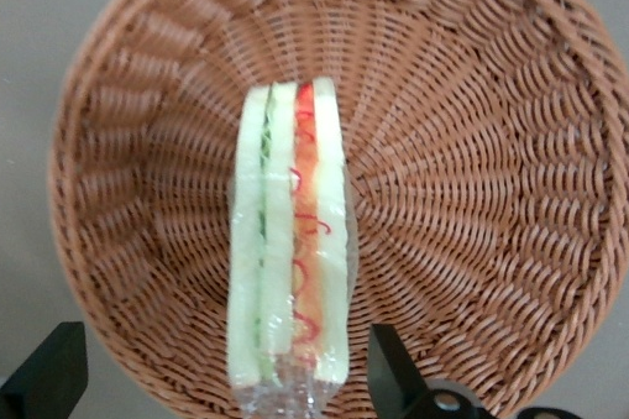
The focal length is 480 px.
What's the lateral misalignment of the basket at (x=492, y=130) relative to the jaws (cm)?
13.9 cm right.

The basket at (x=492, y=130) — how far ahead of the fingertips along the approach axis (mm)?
114 mm.

